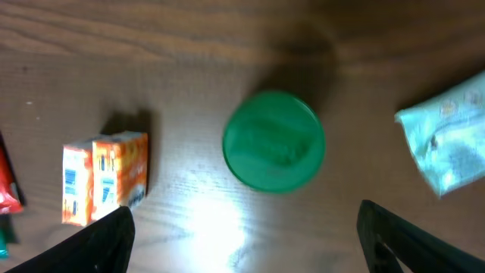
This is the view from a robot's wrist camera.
**Question:** Given the small orange tissue packet @ (120, 151) and the red sachet @ (10, 205), which one is closer to the end-effector's fingertips?
A. the red sachet
B. the small orange tissue packet
**Answer:** B

**Question:** So to get the red sachet @ (10, 205) to the green lid @ (273, 141), are we moving it closer to the camera or farther from the camera?
A. closer
B. farther
**Answer:** A

**Question:** Keeping the gripper fixed, does the green lid @ (273, 141) need to slide rightward to come in line with it?
A. Yes
B. No
**Answer:** B

**Question:** To drag the green lid @ (273, 141) across to the red sachet @ (10, 205), does it go up or down in the image?
A. up
B. down
**Answer:** B

